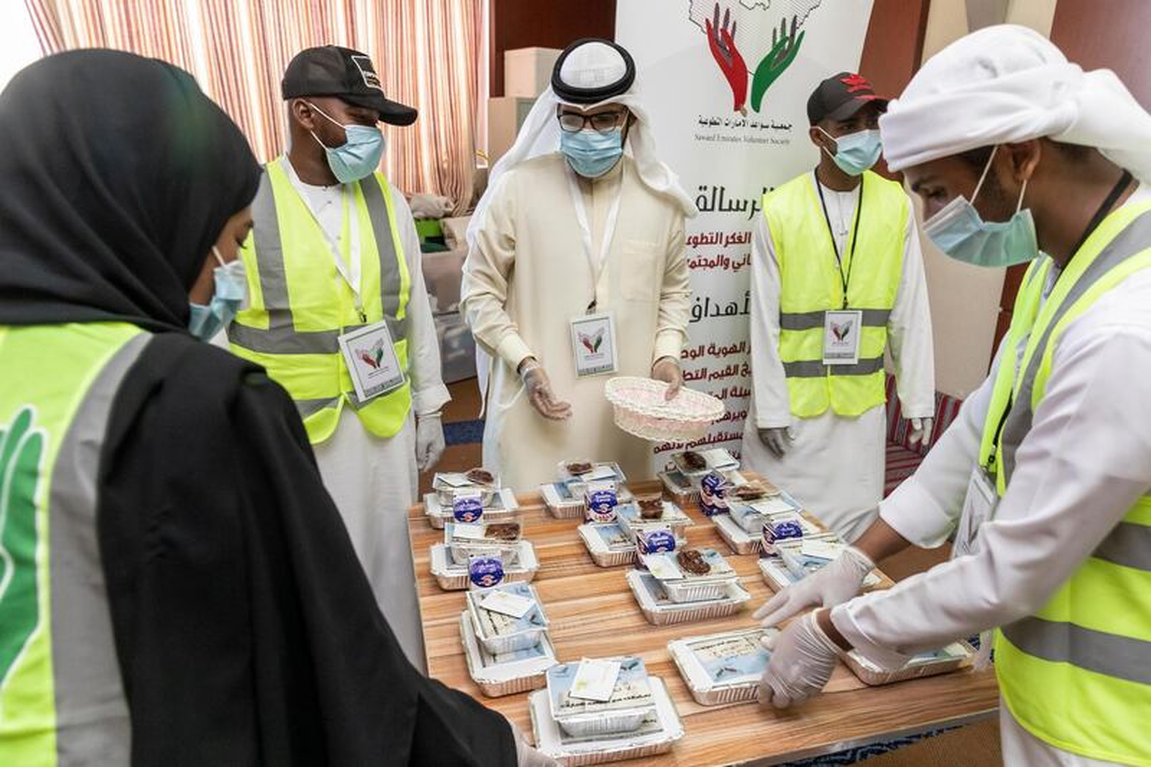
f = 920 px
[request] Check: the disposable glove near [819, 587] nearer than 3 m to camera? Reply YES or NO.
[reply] YES
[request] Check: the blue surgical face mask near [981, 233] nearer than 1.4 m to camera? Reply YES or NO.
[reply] YES
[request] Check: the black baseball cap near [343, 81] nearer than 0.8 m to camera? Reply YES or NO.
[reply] NO
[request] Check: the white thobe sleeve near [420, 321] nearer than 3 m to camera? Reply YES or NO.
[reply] YES
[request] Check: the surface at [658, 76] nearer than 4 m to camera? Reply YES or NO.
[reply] YES
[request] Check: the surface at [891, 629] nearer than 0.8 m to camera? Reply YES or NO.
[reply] NO
